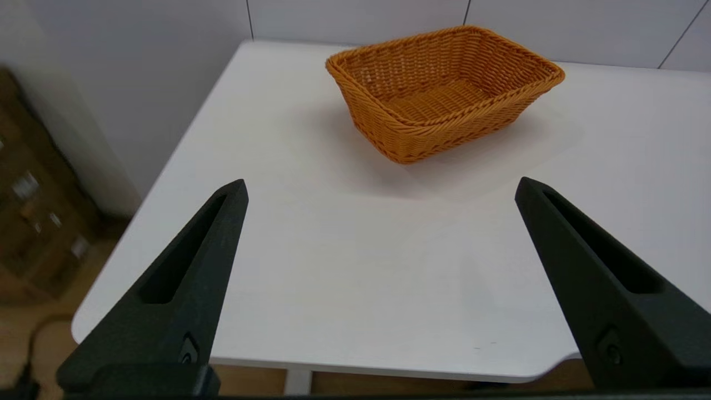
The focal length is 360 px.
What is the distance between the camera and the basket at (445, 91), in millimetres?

589 mm

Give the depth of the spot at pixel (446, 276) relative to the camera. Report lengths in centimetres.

35.9 cm

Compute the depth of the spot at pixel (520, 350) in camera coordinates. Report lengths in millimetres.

314 mm

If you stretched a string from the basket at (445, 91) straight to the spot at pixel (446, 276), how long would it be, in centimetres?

34.9 cm

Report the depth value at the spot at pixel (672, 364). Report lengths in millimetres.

63 mm

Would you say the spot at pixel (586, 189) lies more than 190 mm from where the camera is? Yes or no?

yes

